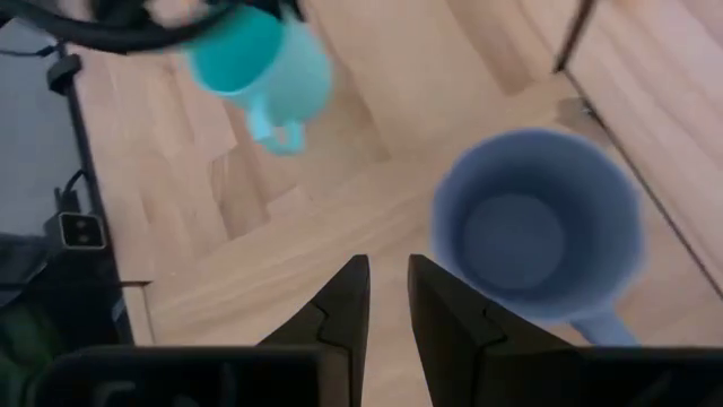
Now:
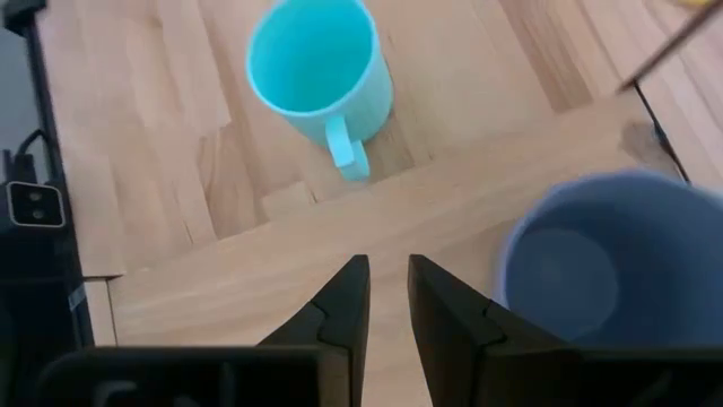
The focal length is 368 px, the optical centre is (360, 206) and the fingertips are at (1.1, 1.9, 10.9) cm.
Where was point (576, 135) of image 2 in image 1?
[519, 114]
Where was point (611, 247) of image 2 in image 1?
[553, 205]
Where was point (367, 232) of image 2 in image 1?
[353, 219]
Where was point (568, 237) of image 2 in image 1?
[519, 201]
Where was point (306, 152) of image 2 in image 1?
[300, 162]
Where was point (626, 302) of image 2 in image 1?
[568, 251]
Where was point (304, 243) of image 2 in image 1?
[301, 234]
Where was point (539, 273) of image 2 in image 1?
[497, 235]
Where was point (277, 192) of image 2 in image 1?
[279, 198]
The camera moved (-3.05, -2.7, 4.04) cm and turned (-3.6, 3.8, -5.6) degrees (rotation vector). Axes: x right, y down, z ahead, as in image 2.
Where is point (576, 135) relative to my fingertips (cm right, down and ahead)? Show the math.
Same point in image 1: (519, 114)
Lens distortion: small
With the camera's turn undone = (519, 114) rotated by (3.6, -3.8, 5.6) degrees = (502, 107)
Disparity in x = 502 − 576 = -74 px
Pixels from centre = 502 − 360 = 142 px
Depth = (focal length × move right − pixels from centre × move ahead) / disparity = (368 × (-3.05) − 142 × 4.04) / (-74) = (-1122.4 − 573.68) / (-74) = -1696.08 / (-74) = 22.9 cm
Right of the camera ≈ 13.6 cm
Down from the camera ≈ -4.5 cm
Offset = (right, down, depth) − fingertips = (13.6, -4.5, 22.9) − (1.1, 1.9, 10.9) = (12.5, -6.4, 12.0) cm
Would closing now pinch that exact spot? no
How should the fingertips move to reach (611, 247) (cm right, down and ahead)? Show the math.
Same point in image 1: (553, 205)
Lens distortion: small
With the camera's turn undone = (553, 205) rotated by (3.6, -3.8, 5.6) degrees = (523, 199)
Disparity in x = 523 − 611 = -88 px
Pixels from centre = 523 − 360 = 163 px
Depth = (focal length × move right − pixels from centre × move ahead) / disparity = (368 × (-3.05) − 163 × 4.04) / (-88) = (-1122.4 − 658.52) / (-88) = -1780.92 / (-88) = 20.2 cm
Right of the camera = (x − centre x) × depth / focal length = (611 − 360) × 20.2 / 368 = 13.8 cm
Down from the camera = (y − centre y) × depth / focal length = (247 − 206) × 20.2 / 368 = 2.3 cm
Offset = (right, down, depth) − fingertips = (13.8, 2.3, 20.2) − (1.1, 1.9, 10.9) = (12.7, 0.4, 9.3) cm
Would closing now pinch that exact spot? no
